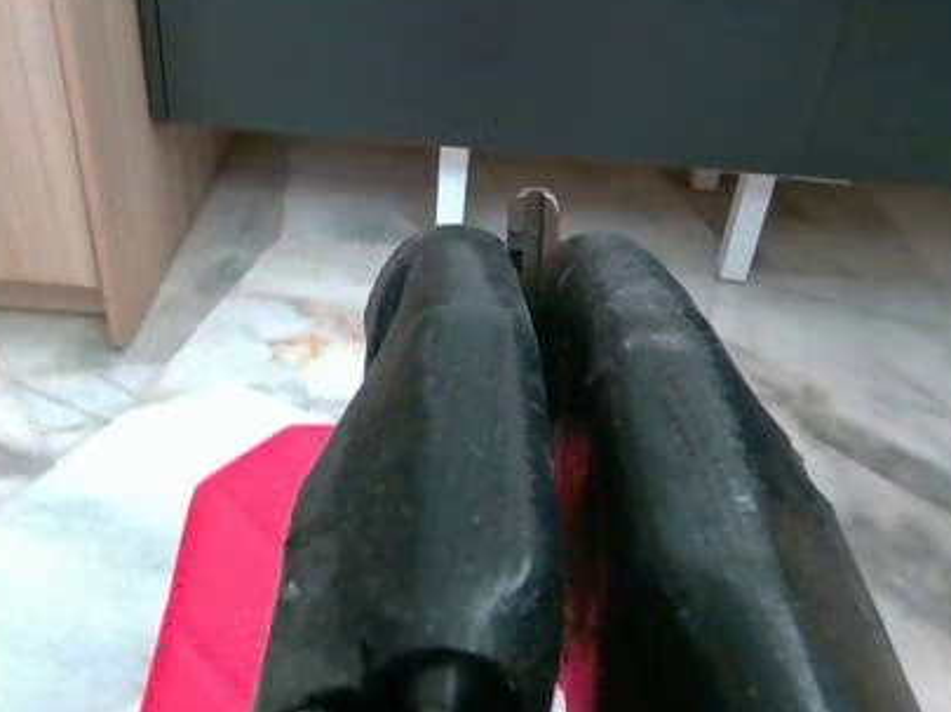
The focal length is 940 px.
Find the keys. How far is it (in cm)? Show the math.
Location: (529, 224)
Edges: (534, 189), (534, 297)
Apparent size = 297 - 189 = 108 px
True size ~ 1.1 cm
Depth = focal length * true size / apparent size = 940 * 1.1 / 108 = 9.6 cm
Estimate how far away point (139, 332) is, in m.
1.12
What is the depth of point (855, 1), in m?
0.99
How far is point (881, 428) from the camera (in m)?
1.07
